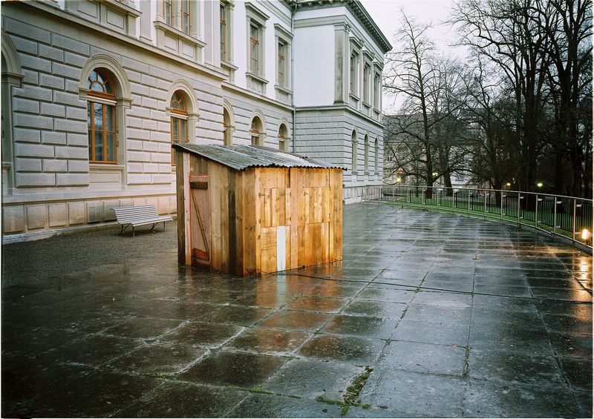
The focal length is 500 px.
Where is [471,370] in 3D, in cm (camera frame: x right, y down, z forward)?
(150, 138, 431)

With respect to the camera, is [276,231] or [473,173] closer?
[276,231]

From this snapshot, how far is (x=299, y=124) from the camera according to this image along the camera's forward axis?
33125 millimetres

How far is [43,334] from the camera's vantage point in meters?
5.37

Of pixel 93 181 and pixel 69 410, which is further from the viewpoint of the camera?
pixel 93 181

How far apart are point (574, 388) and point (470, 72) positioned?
112ft

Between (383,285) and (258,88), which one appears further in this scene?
(258,88)

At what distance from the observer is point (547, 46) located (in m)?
26.5

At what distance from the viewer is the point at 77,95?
13930 mm

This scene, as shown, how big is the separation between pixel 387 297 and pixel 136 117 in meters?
12.1

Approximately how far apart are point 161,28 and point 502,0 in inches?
694

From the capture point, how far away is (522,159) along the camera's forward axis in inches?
1163

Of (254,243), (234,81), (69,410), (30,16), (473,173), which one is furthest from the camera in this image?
(473,173)

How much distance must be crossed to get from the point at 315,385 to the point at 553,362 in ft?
7.27

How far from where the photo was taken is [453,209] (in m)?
24.8

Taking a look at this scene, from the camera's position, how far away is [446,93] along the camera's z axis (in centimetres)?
4153

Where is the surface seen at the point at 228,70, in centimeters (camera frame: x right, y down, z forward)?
(-334, -675, 2447)

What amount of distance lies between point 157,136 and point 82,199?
422 cm

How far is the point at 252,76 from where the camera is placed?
26547 millimetres

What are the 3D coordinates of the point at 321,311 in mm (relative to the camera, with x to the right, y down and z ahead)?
(301, 1270, 6285)

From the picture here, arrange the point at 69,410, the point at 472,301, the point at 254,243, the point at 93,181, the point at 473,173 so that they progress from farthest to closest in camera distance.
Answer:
the point at 473,173, the point at 93,181, the point at 254,243, the point at 472,301, the point at 69,410

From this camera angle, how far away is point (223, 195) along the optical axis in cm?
852

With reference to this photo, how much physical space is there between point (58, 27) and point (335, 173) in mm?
8756
